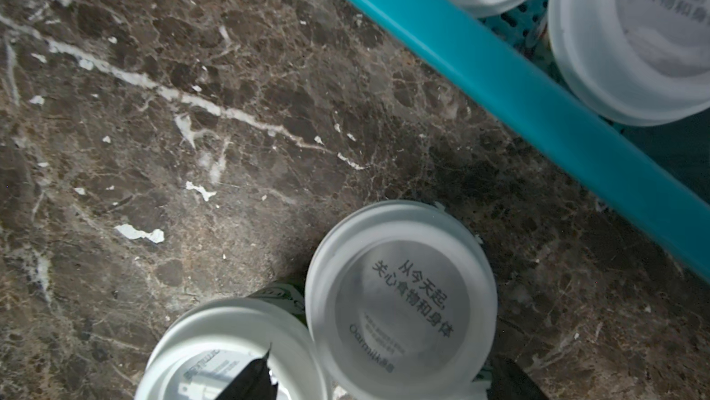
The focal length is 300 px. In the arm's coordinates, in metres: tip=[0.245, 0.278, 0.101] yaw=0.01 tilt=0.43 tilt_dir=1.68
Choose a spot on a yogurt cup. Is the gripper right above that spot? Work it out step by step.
Yogurt cup: pixel (401, 285)
Where the gripper would land: (381, 337)
Gap right in the picture ≈ 0.007 m
Gap up in the picture ≈ 0.019 m
Picture right, in the arm's axes = (cos(yaw), sin(yaw)) = (cos(0.01), sin(0.01)) = (1.000, 0.010)
Picture up, in the arm's axes = (-sin(yaw), cos(yaw)) = (-0.010, 1.000)
Move = gap right · picture right + gap up · picture up = 0.007 · (1.000, 0.010) + 0.019 · (-0.010, 1.000) = (0.007, 0.019) m
Goal = tip + move = (0.245, 0.278) + (0.007, 0.019) = (0.252, 0.297) m
Distance to move = √(0.007² + 0.019²) = 0.02025 m
Lined up (within 0.02 m)? 0.02025 ≥ 0.02, so no
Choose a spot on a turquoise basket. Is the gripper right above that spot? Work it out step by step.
Turquoise basket: pixel (506, 85)
Where the gripper would land: (381, 337)
Gap right in the picture ≈ 0.031 m
Gap up in the picture ≈ 0.076 m
Picture right, in the arm's axes = (cos(yaw), sin(yaw)) = (cos(0.01), sin(0.01)) = (1.000, 0.010)
Picture up, in the arm's axes = (-sin(yaw), cos(yaw)) = (-0.010, 1.000)
Move = gap right · picture right + gap up · picture up = 0.031 · (1.000, 0.010) + 0.076 · (-0.010, 1.000) = (0.030, 0.076) m
Goal = tip + move = (0.245, 0.278) + (0.030, 0.076) = (0.275, 0.354) m
Distance to move = √(0.030² + 0.076²) = 0.082 m
Lined up (within 0.02 m)? 0.082 ≥ 0.02, so no
